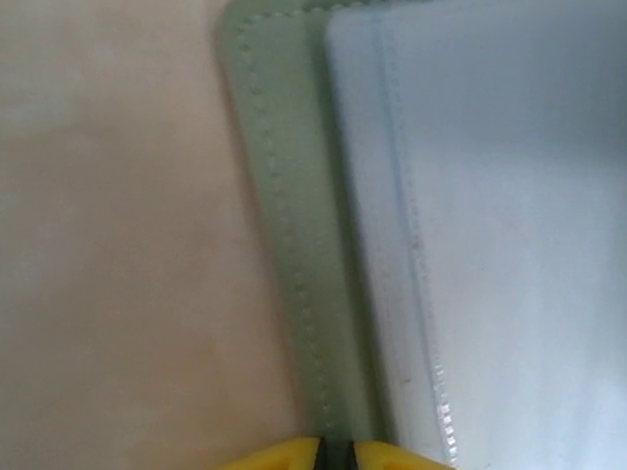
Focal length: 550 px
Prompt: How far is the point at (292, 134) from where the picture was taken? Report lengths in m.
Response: 0.083

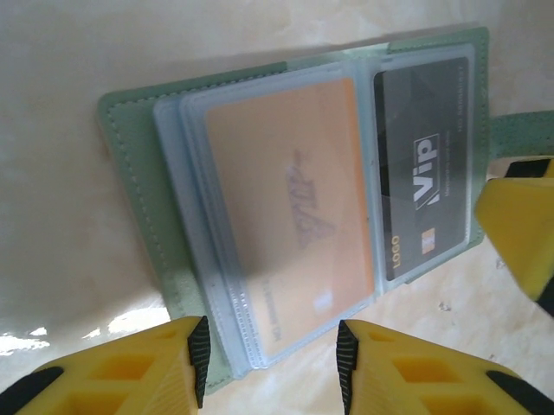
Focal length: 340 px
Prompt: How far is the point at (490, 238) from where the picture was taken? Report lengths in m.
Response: 0.118

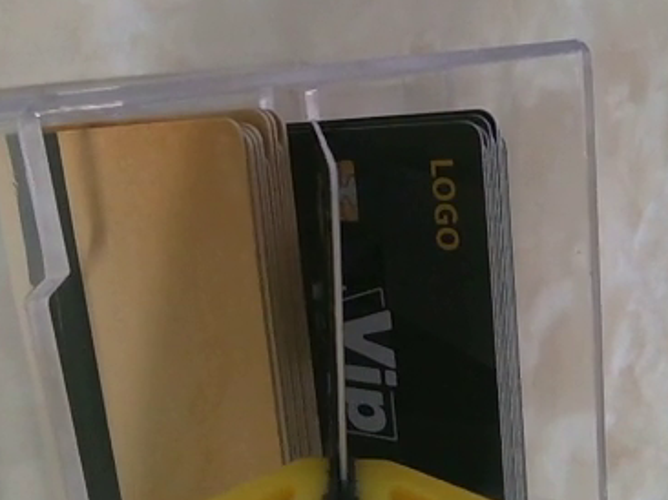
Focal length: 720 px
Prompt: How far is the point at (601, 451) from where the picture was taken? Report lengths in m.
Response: 0.277

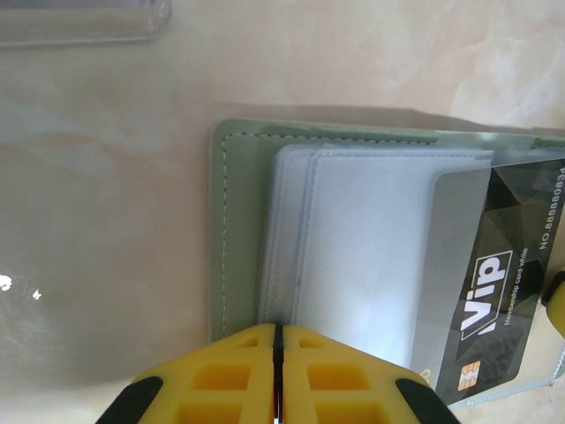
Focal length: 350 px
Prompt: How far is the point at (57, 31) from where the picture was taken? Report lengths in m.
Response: 0.062

